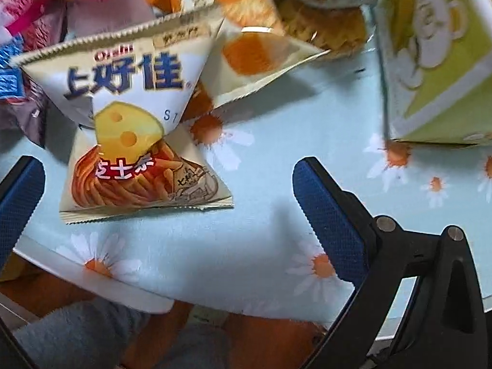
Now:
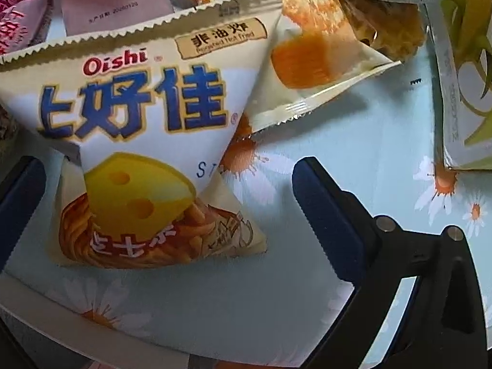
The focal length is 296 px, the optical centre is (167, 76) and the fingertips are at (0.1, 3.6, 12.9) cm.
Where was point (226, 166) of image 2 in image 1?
[199, 138]
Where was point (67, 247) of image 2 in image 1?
[78, 191]
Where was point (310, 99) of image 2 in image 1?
[257, 83]
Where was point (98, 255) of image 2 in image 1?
[100, 182]
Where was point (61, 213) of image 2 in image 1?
[73, 168]
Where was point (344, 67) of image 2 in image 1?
[280, 57]
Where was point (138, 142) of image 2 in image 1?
[127, 95]
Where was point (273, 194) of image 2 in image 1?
[237, 162]
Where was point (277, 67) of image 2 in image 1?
[229, 60]
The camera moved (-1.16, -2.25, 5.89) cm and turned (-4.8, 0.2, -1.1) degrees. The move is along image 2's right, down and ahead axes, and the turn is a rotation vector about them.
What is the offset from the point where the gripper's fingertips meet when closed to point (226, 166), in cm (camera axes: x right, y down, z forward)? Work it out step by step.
Same point in image 1: (199, 138)
Lens distortion: small
Corrected for the turn = (199, 138) rotated by (4.8, -0.2, 1.1) degrees = (197, 113)
Shift in y = 113 - 166 = -53 px
Pixels from centre = 113 - 76 = 37 px
Depth = (focal length · move down - pixels from centre · move ahead) / shift = (296 · (-2.25) - 37 · 5.89) / (-53) = (-666 - 217.93) / (-53) = -883.93 / (-53) = 16.7 cm
Right of the camera ≈ 3.5 cm
Down from the camera ≈ 5.3 cm
Offset = (right, down, depth) - fingertips = (3.5, 5.3, 16.7) - (0.1, 3.6, 12.9) = (3.4, 1.7, 3.8) cm
Is that point where the fingertips would close? no
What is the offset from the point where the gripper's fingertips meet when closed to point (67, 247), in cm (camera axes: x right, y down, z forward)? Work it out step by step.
Same point in image 1: (78, 191)
Lens distortion: too large to triangulate
Estimated depth ≈ 11.9 cm
Right of the camera ≈ -4.8 cm
Down from the camera ≈ 8.2 cm
Offset = (right, down, depth) - fingertips = (-4.8, 8.2, 11.9) - (0.1, 3.6, 12.9) = (-4.9, 4.6, -1.0) cm
Is that point where the fingertips would close? no
